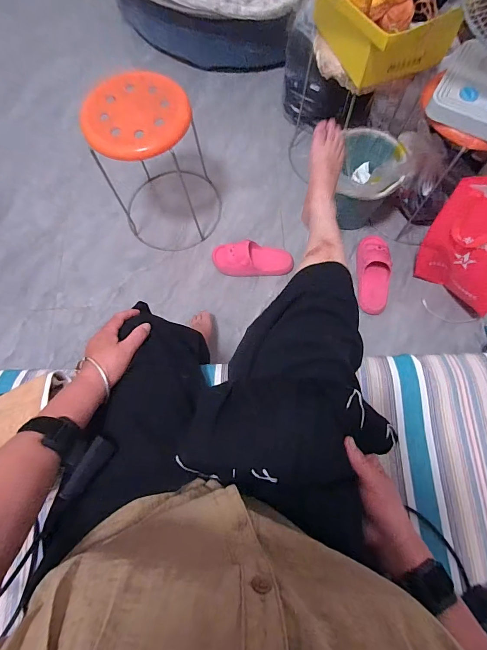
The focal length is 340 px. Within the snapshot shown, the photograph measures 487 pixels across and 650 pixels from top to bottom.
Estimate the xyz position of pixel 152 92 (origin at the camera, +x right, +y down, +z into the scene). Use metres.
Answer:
(-0.240, -0.621, 0.863)

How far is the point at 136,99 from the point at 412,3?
2.226ft

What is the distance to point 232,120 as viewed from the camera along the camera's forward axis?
1380mm

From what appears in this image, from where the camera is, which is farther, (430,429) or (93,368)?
(430,429)

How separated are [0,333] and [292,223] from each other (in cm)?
107.6

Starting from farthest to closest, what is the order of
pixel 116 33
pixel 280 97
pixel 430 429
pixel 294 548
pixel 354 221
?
1. pixel 116 33
2. pixel 280 97
3. pixel 354 221
4. pixel 430 429
5. pixel 294 548

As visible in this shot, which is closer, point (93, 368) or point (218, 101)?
point (93, 368)

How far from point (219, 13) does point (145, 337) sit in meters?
1.463

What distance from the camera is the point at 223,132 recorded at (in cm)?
135.6

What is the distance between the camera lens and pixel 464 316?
1087 millimetres

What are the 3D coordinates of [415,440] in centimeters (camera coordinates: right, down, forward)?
(26.3, 17.4, 51.8)

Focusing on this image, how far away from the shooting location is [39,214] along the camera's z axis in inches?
49.37

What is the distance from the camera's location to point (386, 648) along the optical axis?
199 mm

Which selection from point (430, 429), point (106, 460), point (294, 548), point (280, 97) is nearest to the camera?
point (294, 548)

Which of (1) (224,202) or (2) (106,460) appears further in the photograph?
(1) (224,202)

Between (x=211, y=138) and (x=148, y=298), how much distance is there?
2.390 ft

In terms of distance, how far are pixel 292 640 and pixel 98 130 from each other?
3.247 feet

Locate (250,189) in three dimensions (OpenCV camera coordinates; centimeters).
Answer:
(2.9, -52.5, 126.6)

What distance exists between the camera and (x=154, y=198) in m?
1.302

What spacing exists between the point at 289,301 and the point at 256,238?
69.7 centimetres

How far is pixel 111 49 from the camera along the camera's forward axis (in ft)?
5.380

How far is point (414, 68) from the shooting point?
33.23 inches

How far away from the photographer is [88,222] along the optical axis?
1.230 m
